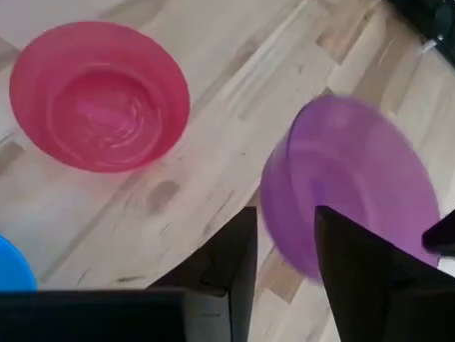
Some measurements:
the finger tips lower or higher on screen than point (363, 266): higher
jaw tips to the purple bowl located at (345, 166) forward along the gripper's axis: 0.113 meters
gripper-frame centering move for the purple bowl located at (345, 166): 0.048 meters right and 0.024 meters down
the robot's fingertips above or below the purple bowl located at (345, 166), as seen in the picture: below
